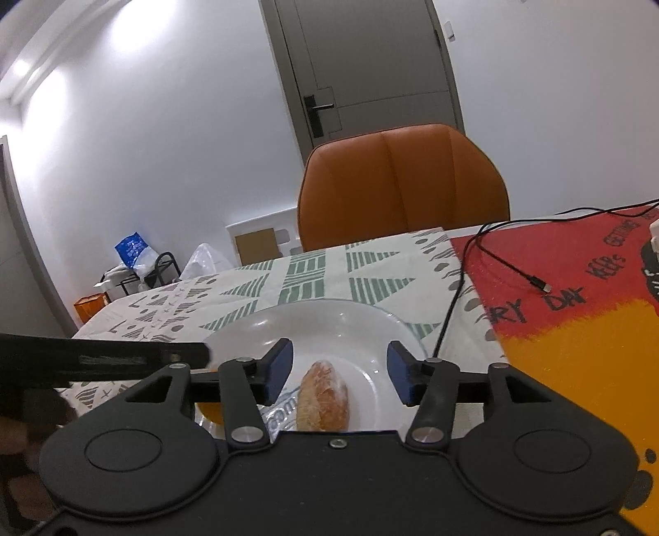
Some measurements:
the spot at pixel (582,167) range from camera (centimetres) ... 61.2
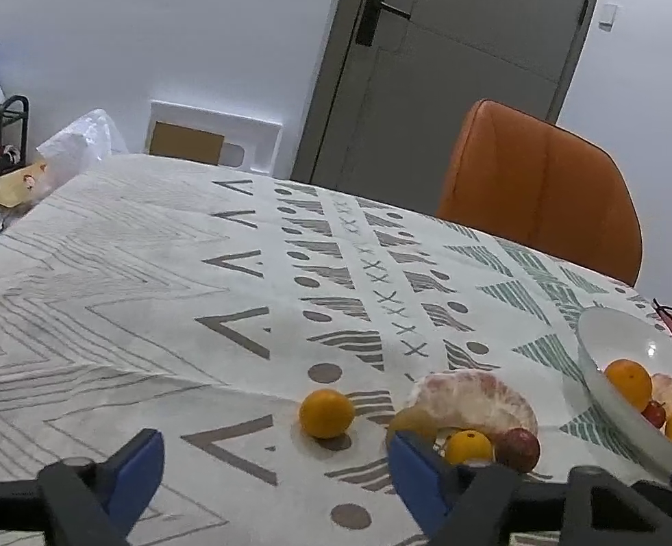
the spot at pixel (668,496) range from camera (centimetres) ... 15.7
